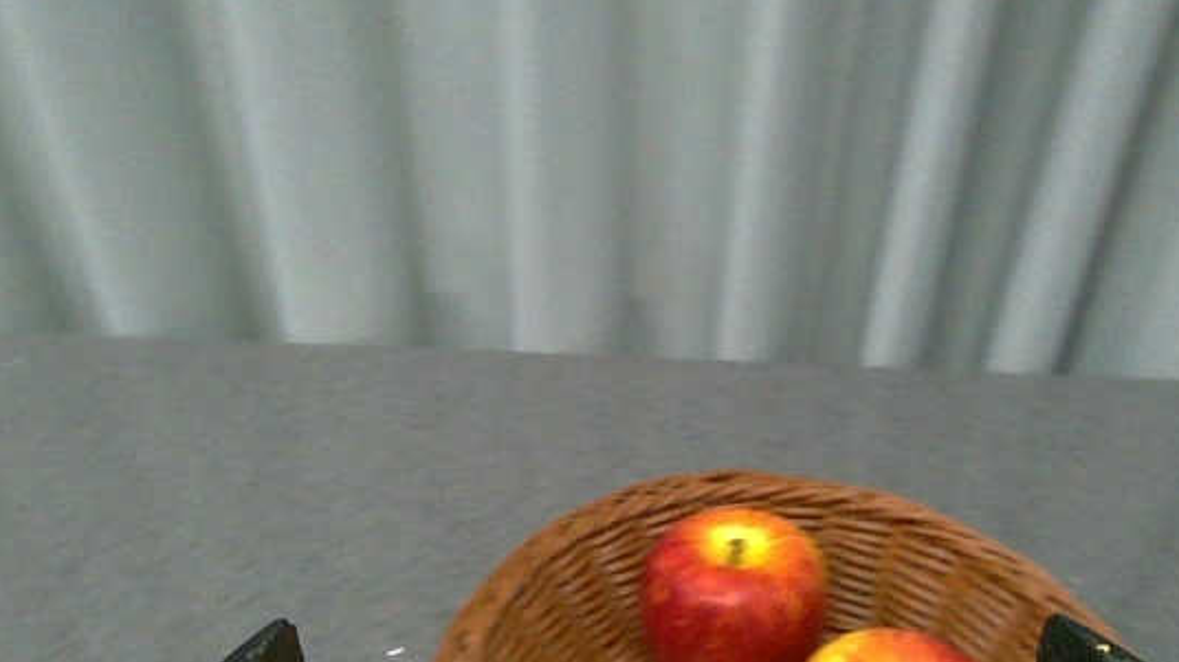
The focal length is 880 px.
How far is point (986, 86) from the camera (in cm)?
51.2
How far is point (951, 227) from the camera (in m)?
0.556
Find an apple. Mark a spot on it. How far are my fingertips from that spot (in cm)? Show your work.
Where the fingertips would meet: at (653, 631), depth ≈ 10.2 cm
Apple: at (735, 577), depth ≈ 30.8 cm
Ahead = object depth - fingertip depth = 30.8 - 10.2 = 20.6 cm
Right of the fingertips ≈ 4.7 cm
Down from the fingertips ≈ 2.5 cm
Distance = sqrt(ahead^2 + right^2 + down^2) = sqrt(20.6^2 + 4.7^2 + 2.5^2) = 21.3 cm
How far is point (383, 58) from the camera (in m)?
0.538
